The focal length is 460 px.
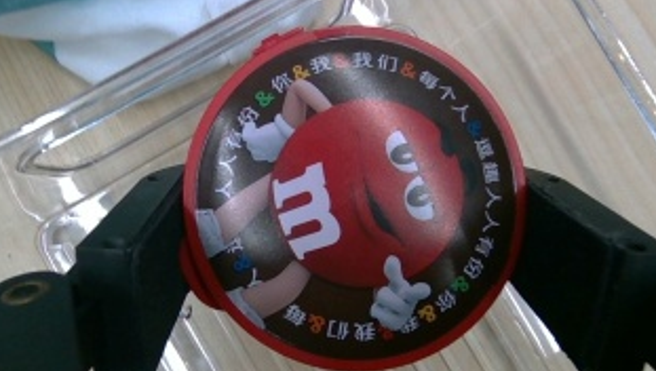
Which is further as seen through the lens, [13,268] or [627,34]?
[627,34]

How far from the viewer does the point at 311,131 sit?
0.241 ft

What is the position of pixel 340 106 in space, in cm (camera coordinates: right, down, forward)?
(0.2, -1.3, 7.4)

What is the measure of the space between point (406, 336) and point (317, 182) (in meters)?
0.03

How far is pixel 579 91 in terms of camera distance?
180 mm

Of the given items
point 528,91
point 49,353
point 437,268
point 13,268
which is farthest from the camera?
point 528,91

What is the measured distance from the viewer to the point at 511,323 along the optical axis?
0.17 metres

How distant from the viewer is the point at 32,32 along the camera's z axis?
13.7cm

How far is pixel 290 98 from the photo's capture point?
73 millimetres

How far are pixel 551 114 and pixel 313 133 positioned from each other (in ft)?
0.45

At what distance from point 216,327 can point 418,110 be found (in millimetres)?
118

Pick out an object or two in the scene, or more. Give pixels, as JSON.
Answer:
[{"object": "clear plastic tray", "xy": [178, 85]}]

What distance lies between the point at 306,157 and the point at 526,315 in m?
0.14

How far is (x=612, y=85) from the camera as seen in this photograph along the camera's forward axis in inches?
7.17

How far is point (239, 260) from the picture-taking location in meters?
0.07

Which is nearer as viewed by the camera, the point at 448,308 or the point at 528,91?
the point at 448,308

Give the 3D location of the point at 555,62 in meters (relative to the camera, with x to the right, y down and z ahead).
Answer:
(0.088, -0.048, 0.180)

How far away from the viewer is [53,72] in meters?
0.16
